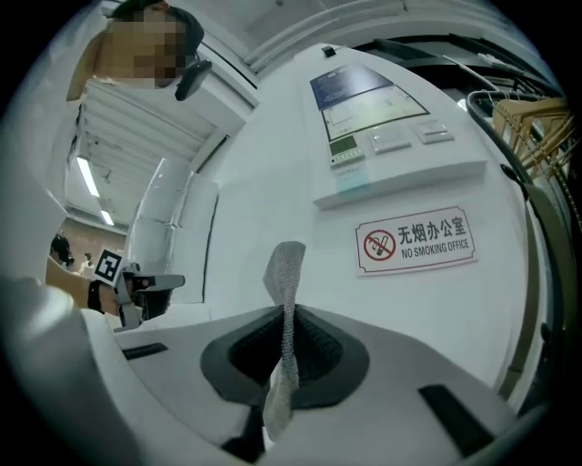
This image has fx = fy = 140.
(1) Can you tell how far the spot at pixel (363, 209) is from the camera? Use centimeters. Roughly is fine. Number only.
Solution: 30
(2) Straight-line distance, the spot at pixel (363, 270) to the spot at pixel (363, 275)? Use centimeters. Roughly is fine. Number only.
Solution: 1
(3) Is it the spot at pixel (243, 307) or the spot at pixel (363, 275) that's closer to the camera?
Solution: spot at pixel (363, 275)
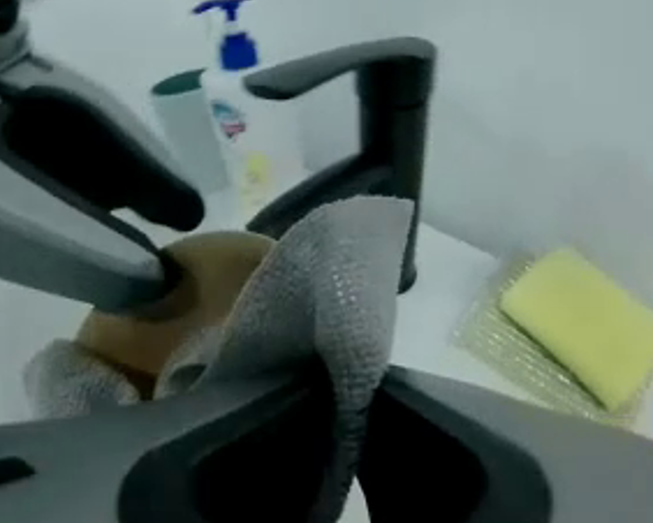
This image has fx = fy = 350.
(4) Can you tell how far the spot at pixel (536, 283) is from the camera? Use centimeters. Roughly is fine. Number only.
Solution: 20
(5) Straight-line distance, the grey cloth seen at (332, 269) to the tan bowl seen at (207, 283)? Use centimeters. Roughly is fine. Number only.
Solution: 6
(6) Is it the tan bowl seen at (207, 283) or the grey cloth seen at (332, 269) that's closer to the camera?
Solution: grey cloth
